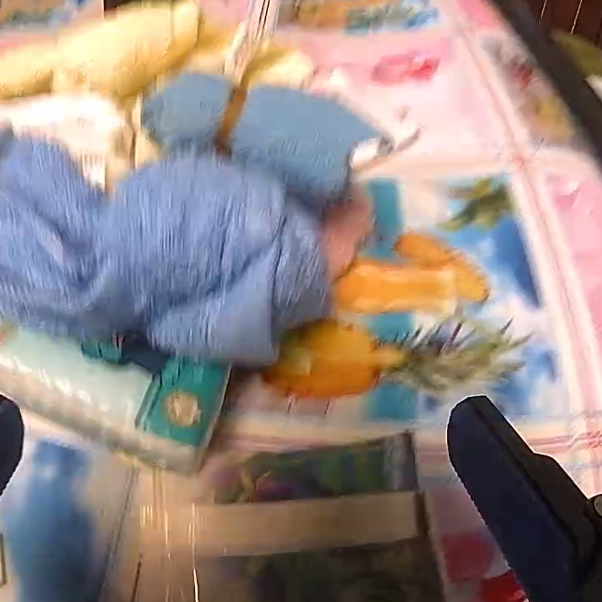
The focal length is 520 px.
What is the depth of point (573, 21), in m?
1.073
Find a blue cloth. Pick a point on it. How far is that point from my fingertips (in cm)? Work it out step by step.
Where the fingertips would meet: at (237, 390), depth ≈ 12.9 cm
Blue cloth: at (198, 256), depth ≈ 13.0 cm
Ahead = object depth - fingertip depth = 13.0 - 12.9 = 0.1 cm
Right of the fingertips ≈ -1.0 cm
Down from the fingertips ≈ -3.5 cm
Total distance = √(ahead² + right² + down²) = √(0.1² + (-1.0)² + (-3.5)²) = 3.6 cm
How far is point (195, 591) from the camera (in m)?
0.126
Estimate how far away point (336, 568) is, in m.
0.128
